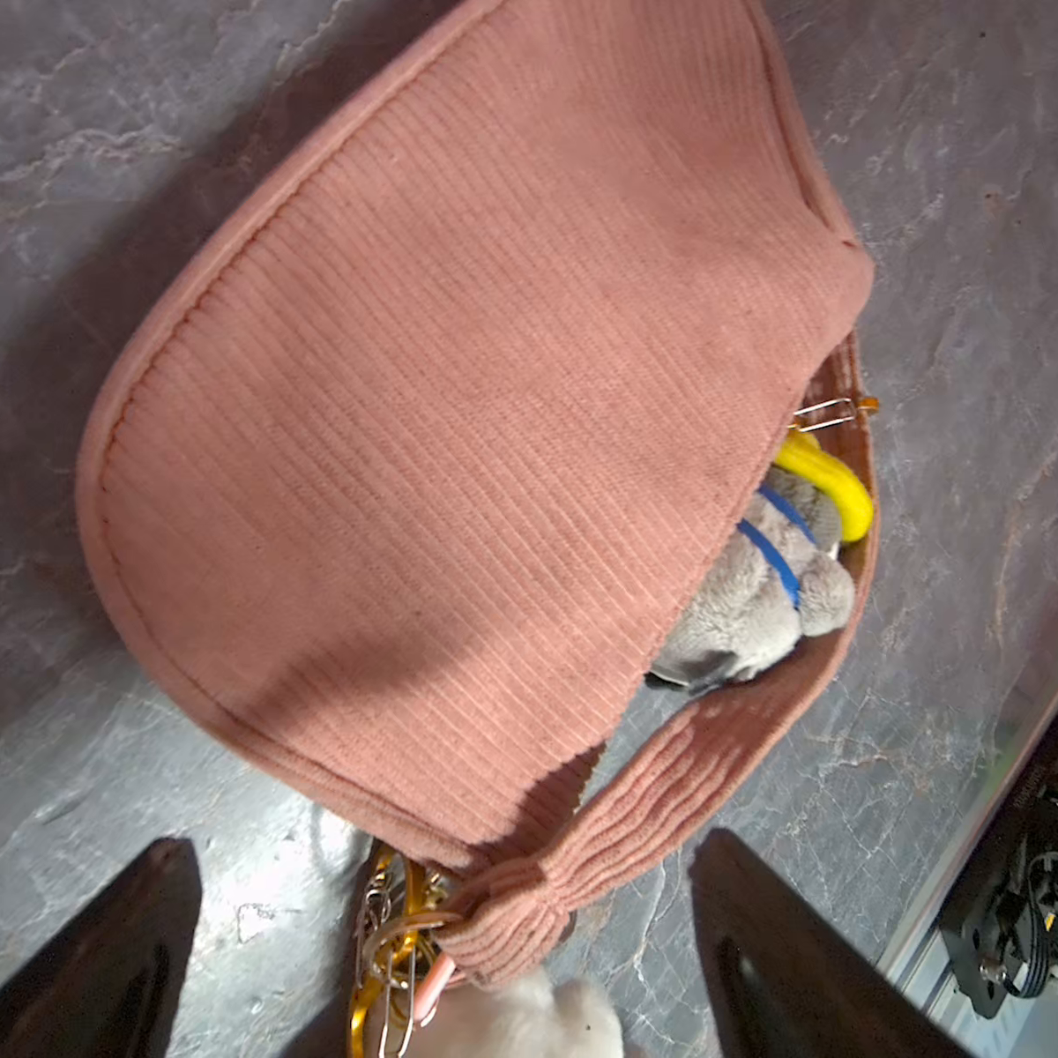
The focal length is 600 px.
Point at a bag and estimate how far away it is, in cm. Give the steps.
Pixel: (472, 439)
Opposite edges: (296, 151), (777, 742)
Size in the image = sqrt((777 - 296)^2 + (742 - 151)^2) = 762 px
Real size ≈ 17.6 cm
Depth = focal length * real size / size in the image = 600 * 17.6 / 762 = 13.9 cm
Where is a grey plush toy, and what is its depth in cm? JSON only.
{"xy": [757, 597], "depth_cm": 15.3}
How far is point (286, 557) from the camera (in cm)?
12.4
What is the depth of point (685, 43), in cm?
17.1
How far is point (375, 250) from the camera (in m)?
0.131
